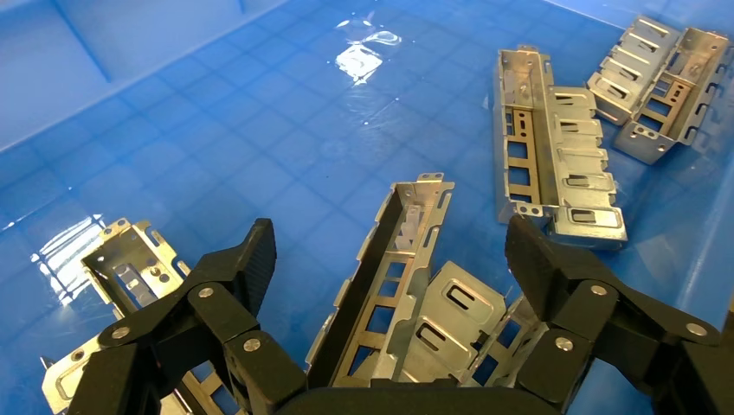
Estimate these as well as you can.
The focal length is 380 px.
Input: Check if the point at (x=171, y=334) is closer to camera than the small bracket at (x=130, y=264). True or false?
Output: True.
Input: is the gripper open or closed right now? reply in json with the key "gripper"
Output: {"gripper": "open"}
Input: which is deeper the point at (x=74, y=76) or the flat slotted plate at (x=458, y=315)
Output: The point at (x=74, y=76).
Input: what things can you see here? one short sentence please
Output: several silvery metal brackets with slots and cutouts, a blue plastic bin, and the black fingers of a gripper.
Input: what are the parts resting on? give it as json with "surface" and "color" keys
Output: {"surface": "smooth plastic bin floor", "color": "blue"}
